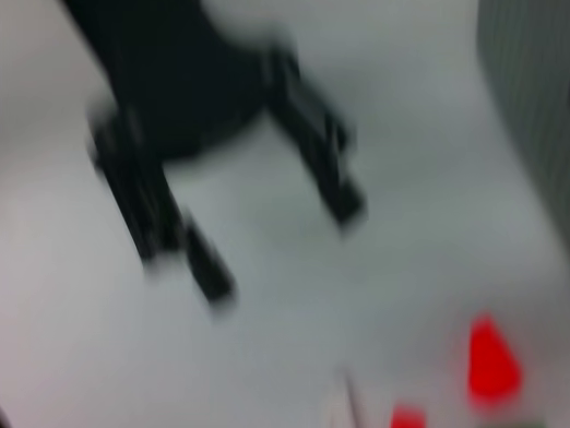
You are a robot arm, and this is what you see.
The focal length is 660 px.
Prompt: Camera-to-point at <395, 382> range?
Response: Approx. 13.0 inches.

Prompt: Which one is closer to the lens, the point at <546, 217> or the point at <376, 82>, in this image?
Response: The point at <546, 217>.

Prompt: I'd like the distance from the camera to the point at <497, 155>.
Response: Approx. 14.7 inches.

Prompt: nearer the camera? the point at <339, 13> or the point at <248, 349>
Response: The point at <248, 349>.

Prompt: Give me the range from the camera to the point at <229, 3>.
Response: Approx. 18.1 inches.

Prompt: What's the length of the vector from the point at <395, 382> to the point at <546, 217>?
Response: Approx. 4.7 inches.

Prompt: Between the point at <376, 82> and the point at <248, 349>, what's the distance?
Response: Approx. 7.2 inches.

